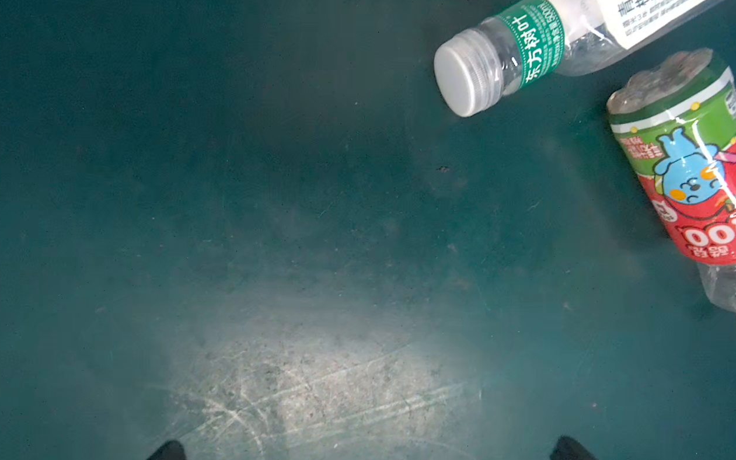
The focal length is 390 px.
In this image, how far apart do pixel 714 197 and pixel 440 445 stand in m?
0.223

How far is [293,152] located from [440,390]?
0.554ft

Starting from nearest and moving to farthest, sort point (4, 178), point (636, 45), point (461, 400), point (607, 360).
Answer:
point (4, 178) → point (636, 45) → point (461, 400) → point (607, 360)

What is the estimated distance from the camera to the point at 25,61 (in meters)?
0.181

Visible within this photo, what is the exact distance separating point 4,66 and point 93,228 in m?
0.079

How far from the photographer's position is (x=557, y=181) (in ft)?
0.863

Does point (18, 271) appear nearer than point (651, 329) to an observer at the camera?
Yes

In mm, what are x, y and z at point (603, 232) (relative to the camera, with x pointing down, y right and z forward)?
(1, 167, 277)

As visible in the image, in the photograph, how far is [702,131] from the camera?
8.65 inches

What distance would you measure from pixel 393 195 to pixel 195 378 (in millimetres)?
146

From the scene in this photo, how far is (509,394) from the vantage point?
27.2 cm

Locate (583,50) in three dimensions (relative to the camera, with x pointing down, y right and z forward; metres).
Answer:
(-0.090, 0.116, 0.207)

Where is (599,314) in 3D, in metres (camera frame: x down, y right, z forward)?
(0.057, 0.167, 0.285)

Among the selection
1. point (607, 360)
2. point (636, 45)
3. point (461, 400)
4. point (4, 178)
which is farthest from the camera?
point (607, 360)

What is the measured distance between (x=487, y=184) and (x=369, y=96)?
9.1 centimetres

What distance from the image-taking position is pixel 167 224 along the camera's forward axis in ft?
0.671

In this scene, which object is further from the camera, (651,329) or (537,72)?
(651,329)

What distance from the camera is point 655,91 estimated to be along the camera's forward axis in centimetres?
22.6

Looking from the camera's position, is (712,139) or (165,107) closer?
(165,107)

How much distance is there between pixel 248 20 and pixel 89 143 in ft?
0.321

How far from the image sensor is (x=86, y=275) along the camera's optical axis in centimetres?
19.8

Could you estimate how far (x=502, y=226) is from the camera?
0.256 meters

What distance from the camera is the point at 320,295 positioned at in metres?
0.230
